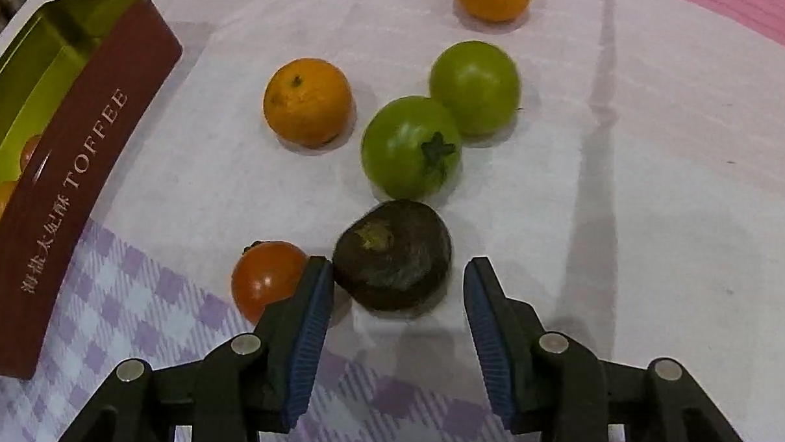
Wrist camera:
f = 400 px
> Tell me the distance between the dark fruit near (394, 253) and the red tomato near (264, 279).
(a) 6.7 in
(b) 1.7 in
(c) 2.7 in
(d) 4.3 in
b
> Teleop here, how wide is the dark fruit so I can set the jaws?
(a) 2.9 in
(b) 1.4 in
b
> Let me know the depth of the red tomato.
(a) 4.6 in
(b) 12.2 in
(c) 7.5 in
a
